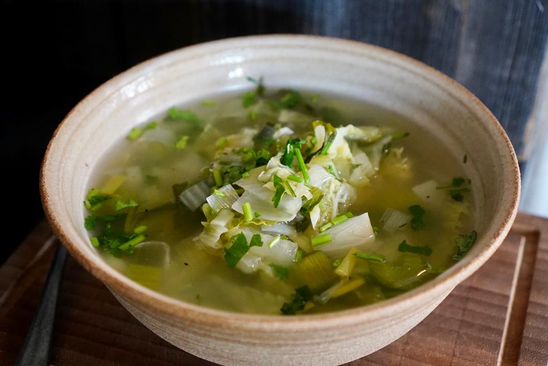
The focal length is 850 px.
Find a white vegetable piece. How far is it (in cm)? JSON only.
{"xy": [349, 237], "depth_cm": 32.4}
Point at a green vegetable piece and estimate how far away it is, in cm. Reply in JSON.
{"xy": [370, 257], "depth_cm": 31.7}
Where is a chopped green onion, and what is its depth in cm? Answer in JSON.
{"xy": [302, 165], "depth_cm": 32.7}
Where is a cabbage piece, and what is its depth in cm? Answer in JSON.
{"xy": [266, 201], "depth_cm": 32.2}
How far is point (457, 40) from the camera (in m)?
0.435
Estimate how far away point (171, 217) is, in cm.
34.5
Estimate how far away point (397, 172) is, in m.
0.365
